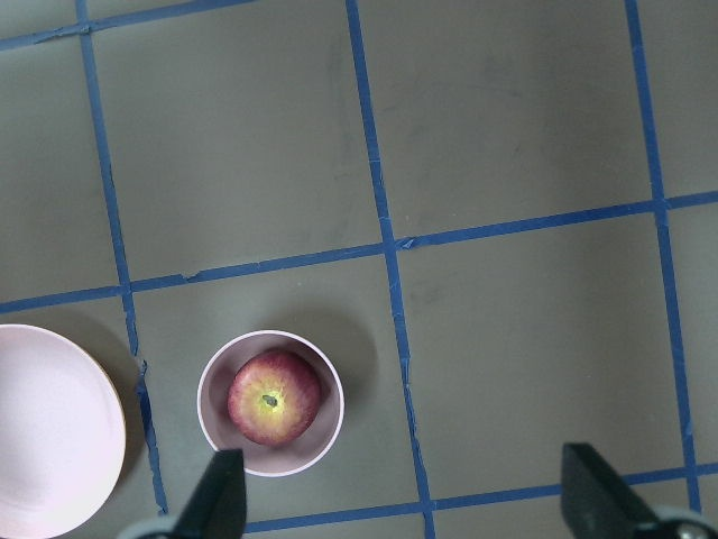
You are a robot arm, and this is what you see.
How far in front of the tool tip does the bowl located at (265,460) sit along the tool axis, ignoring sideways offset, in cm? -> Roughly 26.2 centimeters ahead of the tips.
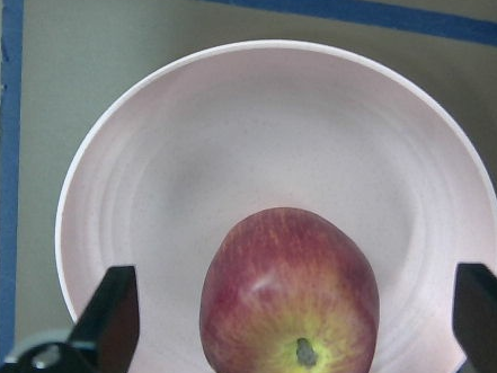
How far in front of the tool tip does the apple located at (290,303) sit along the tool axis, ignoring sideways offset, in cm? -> Roughly 2.6 centimeters ahead of the tips.
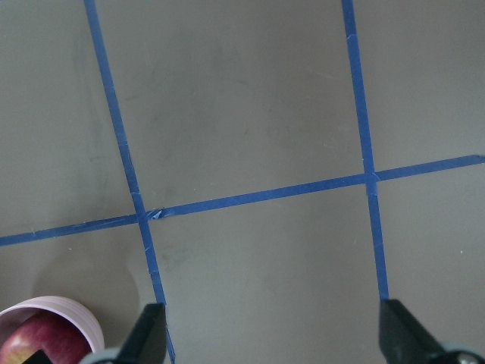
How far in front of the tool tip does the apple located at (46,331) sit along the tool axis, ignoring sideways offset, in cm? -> Roughly 16.0 centimeters ahead of the tips.
